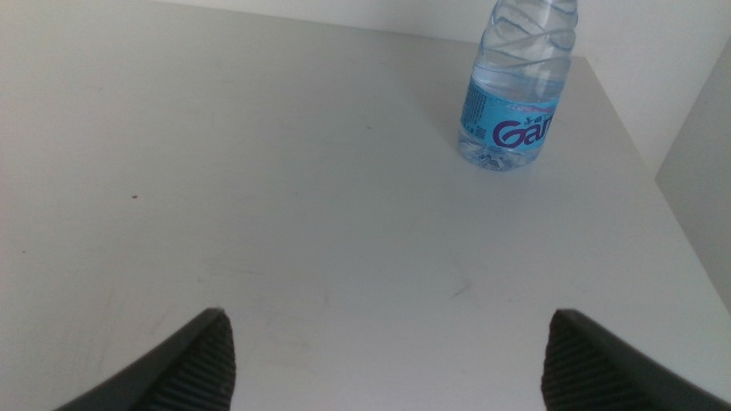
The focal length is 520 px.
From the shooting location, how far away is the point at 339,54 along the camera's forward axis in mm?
537

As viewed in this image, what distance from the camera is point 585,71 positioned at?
0.579 metres

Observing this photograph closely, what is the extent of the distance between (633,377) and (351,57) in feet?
1.597

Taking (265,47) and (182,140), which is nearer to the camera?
(182,140)

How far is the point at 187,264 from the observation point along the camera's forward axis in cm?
29.8

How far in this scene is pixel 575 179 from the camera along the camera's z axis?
16.09 inches

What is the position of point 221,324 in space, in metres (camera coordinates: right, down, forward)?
(-0.029, 0.025, 0.106)

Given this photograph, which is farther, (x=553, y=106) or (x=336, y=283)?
(x=553, y=106)

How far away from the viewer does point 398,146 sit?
16.38 inches

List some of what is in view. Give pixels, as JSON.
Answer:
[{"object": "water bottle", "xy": [520, 85]}]

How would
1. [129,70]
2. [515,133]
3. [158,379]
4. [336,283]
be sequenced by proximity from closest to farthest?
[158,379] < [336,283] < [515,133] < [129,70]

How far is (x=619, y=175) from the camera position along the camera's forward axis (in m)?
0.420

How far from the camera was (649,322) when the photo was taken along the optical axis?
302 millimetres

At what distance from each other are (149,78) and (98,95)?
0.047m

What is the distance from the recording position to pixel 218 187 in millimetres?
352

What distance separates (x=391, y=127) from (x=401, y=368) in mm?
231

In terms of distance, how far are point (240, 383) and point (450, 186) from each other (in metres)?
0.208

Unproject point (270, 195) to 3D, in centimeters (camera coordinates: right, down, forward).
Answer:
(-6.5, -0.6, 35.1)
